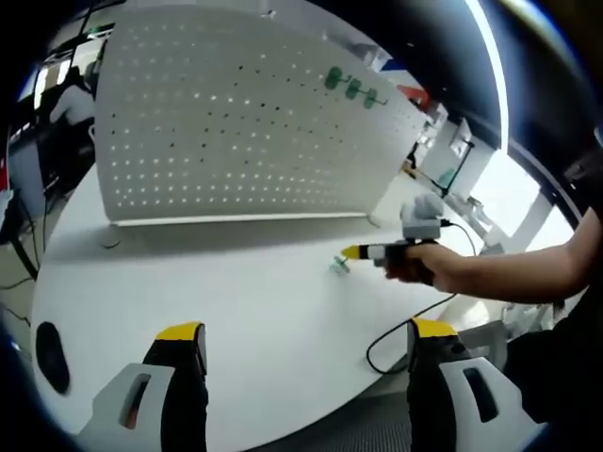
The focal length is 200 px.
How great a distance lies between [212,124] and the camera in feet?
0.807

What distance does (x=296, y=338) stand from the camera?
0.835 feet

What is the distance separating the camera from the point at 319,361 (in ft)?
0.775

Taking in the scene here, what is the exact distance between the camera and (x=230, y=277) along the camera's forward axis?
0.965ft

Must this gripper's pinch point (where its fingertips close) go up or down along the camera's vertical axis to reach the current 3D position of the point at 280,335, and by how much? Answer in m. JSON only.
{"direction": "down", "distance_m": 0.097}

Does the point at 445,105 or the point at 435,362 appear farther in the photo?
the point at 445,105

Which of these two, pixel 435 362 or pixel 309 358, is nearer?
pixel 435 362

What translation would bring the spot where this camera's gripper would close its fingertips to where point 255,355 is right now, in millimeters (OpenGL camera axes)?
(-59, -110, -91)

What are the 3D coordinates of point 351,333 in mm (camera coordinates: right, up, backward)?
(77, -168, -287)

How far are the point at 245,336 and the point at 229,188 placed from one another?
0.819ft

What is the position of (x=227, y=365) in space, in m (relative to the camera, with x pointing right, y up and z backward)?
(-0.094, -0.166, -0.191)

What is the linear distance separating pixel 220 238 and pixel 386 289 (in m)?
0.357

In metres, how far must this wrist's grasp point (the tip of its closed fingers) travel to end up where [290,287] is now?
0.204

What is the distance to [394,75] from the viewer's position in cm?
276.0

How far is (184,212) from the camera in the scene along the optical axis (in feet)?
1.063

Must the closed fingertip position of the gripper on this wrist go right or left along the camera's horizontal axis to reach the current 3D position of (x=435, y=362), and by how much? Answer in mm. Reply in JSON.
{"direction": "right", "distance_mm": 58}

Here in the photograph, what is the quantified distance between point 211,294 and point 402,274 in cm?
31.0

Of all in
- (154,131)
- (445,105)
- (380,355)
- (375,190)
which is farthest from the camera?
(445,105)

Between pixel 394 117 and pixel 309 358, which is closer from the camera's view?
pixel 309 358

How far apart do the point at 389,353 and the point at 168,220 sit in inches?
18.23

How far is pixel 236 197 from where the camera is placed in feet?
1.188

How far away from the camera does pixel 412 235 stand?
28.0 cm

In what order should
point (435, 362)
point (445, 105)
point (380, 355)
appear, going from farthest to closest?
point (445, 105), point (380, 355), point (435, 362)

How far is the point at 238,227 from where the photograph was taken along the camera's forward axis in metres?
0.387

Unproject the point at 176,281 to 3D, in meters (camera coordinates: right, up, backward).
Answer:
(-0.191, -0.076, -0.249)

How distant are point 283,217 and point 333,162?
16.9 centimetres

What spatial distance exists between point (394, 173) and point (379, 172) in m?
0.077
